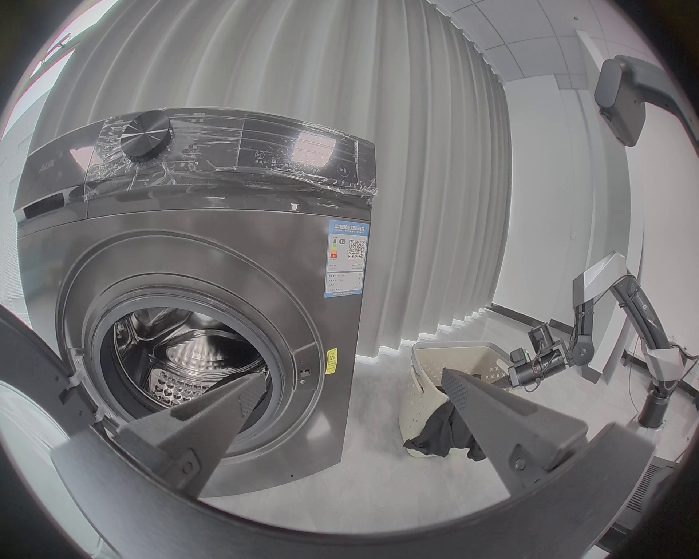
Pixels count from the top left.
Let me know the depth of point column 413, row 382. In centimeters, please. 52.8cm
Let me know the depth of point column 489, row 361. In centimeters, please. 59.6cm
Let me know the depth of point column 348, row 216. In centimeters, please. 25.4cm
Let me know the depth of point column 484, row 140. In centimeters, please. 109.9cm
Let me know the depth of point column 269, row 245. In centimeters, please. 21.2cm
Let me know the depth of point column 409, row 153. In centimeters, please. 79.1cm
